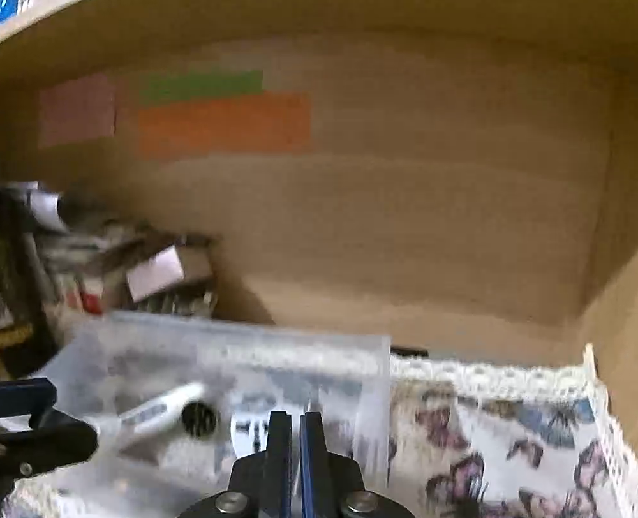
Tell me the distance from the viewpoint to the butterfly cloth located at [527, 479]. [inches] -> The butterfly cloth located at [527, 479] sits about 9.2 in away.
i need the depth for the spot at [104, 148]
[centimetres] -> That's 43.1 cm.
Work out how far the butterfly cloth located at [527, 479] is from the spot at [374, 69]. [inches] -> The distance is about 15.0 in.
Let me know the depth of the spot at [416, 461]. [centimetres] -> 26.1 cm, roughly.
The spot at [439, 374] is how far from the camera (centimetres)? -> It's 35.9 cm away.
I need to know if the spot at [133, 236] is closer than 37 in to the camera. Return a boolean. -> true
